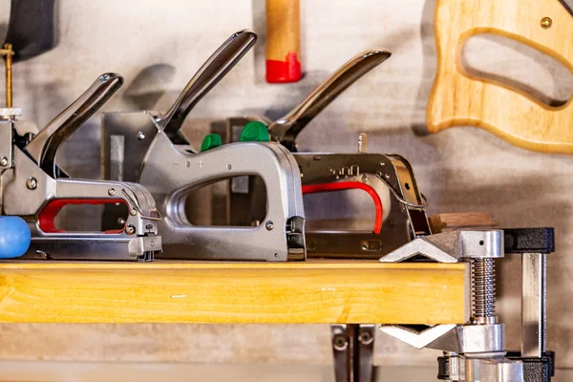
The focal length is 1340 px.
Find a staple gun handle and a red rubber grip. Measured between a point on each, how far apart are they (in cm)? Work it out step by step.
Staple gun handle: at (324, 96), depth: about 109.4 cm
Red rubber grip: at (350, 187), depth: about 106.1 cm
Difference in the image plane: about 7.7 cm
Depth difference = 109.4 - 106.1 = 3.3 cm
Distance = sqrt(difference in the image plane^2 + depth difference^2) = sqrt(7.7^2 + 3.3^2) = 8.4 cm
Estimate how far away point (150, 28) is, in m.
1.219
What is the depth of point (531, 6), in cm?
114.1
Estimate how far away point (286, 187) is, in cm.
98.7
